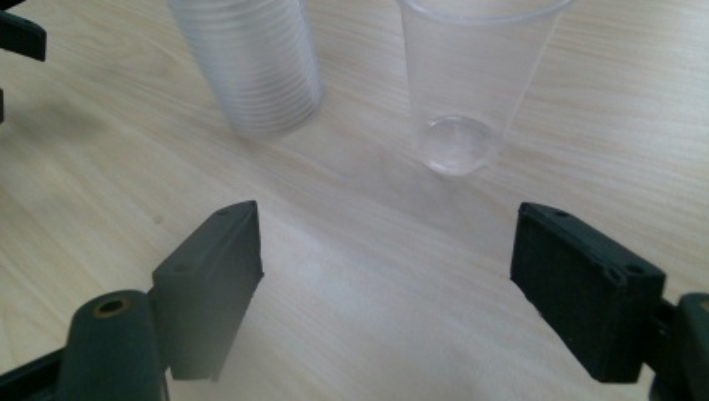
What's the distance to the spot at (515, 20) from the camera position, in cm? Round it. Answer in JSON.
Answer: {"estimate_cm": 12}
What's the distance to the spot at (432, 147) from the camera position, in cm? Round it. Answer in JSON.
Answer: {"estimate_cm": 19}
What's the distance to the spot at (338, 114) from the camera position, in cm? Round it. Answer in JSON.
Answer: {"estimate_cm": 24}
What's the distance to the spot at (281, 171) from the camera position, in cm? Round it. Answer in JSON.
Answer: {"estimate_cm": 22}
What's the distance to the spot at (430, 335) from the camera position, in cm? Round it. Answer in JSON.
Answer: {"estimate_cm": 15}
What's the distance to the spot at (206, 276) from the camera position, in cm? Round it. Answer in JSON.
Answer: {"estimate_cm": 7}
